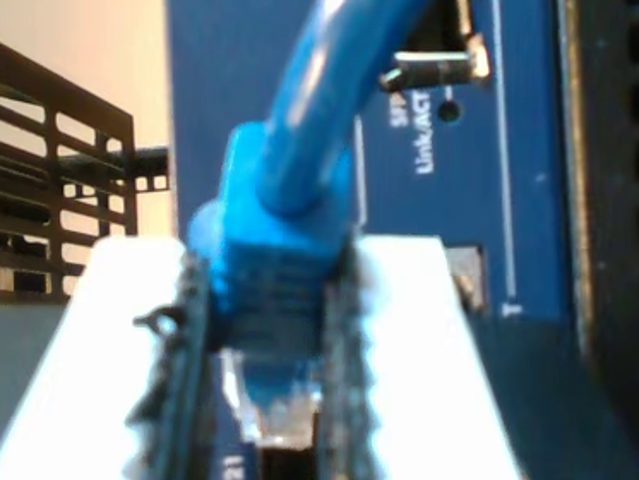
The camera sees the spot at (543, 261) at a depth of 11.2 centimetres.
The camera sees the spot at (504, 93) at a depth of 11.4 centimetres.
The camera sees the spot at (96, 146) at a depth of 51.2 centimetres.
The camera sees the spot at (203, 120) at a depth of 12.0 centimetres.
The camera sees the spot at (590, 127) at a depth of 10.2 centimetres.
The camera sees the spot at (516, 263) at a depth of 11.2 centimetres.
